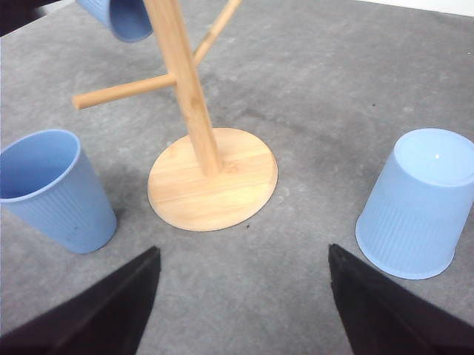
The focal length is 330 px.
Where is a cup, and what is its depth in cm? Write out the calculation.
Location: (71, 218)
Endpoints: (23, 138), (80, 253)
Apparent size = √((80 - 23)² + (253 - 138)²) = 128 px
True size ≈ 12.1 cm
Depth = focal length × true size / apparent size = 330 × 12.1 / 128 = 31.2 cm
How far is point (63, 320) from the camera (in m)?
0.076
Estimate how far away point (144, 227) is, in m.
0.358
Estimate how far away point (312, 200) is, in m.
0.352
